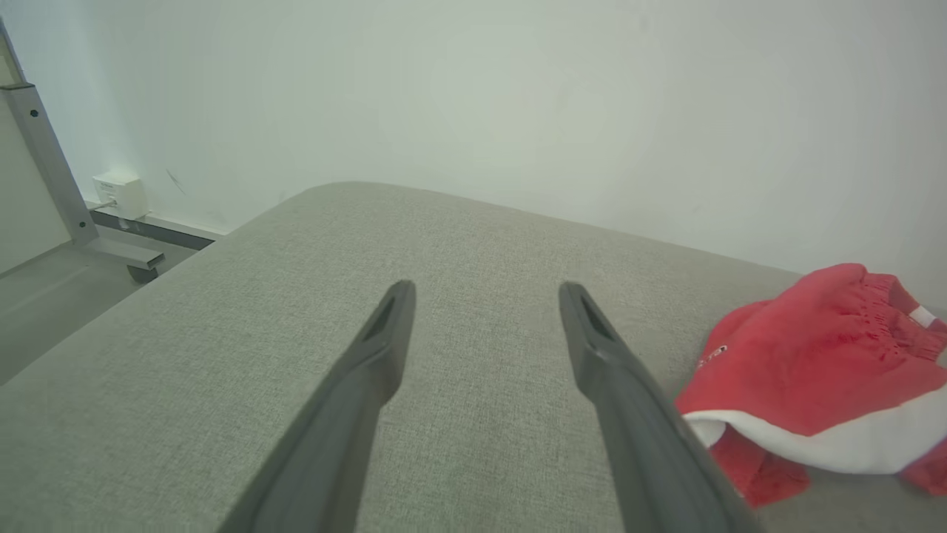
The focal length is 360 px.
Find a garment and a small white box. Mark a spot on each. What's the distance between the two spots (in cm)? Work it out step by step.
Garment: at (821, 369), depth ≈ 22.9 cm
Small white box: at (119, 194), depth ≈ 79.7 cm
Gap across the image ≈ 108.4 cm
Depth gap = 79.7 − 22.9 = 56.8 cm
Straight-line distance = √(gap across the image² + depth gap²) = √(108.4² + 56.8²) = 122.4 cm
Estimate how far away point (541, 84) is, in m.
0.56
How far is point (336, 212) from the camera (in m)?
0.40
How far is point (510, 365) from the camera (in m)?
0.24
